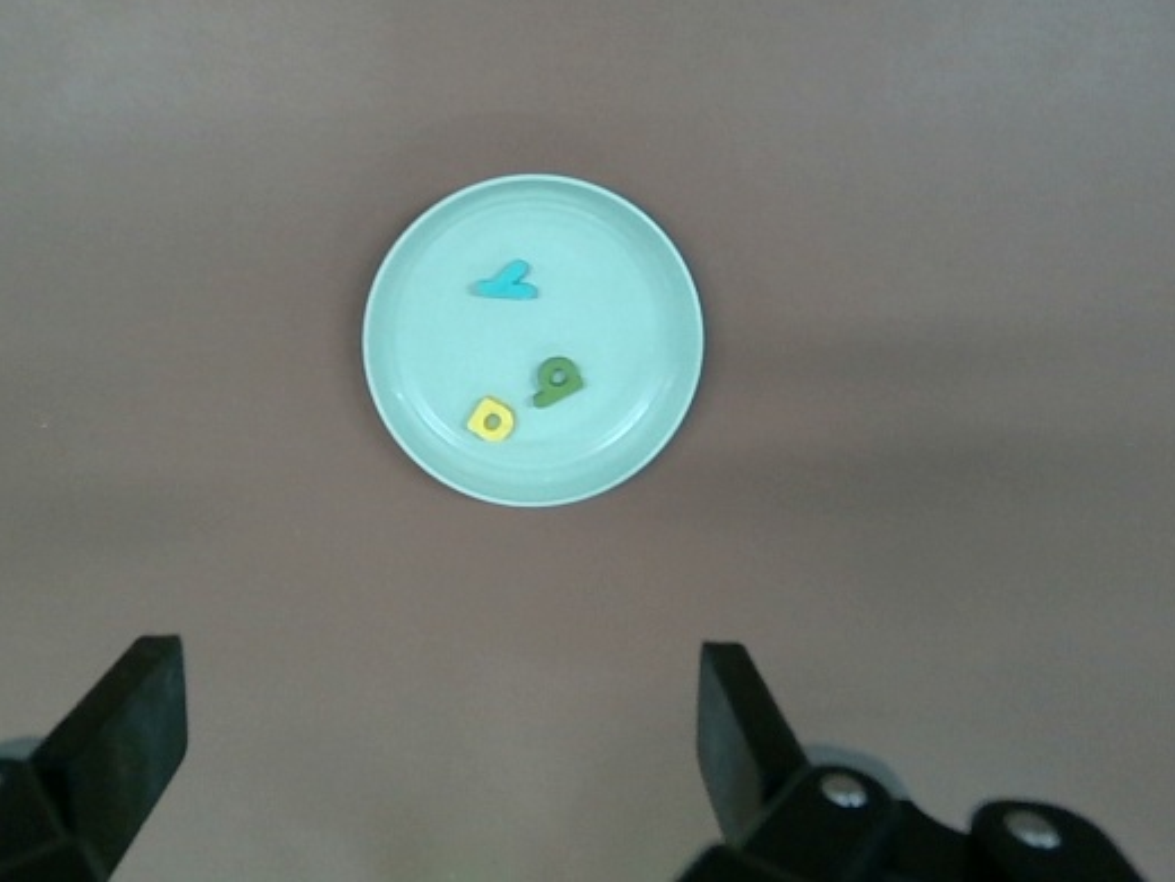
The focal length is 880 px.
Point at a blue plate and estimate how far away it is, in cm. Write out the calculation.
Position in the image: (534, 315)
Endpoints: (364, 340), (701, 340)
Span in pixels = 701 − 364 = 337 px
True span ≈ 19.7 cm
Depth = focal length × true span / span in pixels = 880 × 19.7 / 337 = 51.4 cm
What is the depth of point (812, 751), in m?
0.591
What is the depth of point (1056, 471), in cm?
55.1
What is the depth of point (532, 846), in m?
0.611
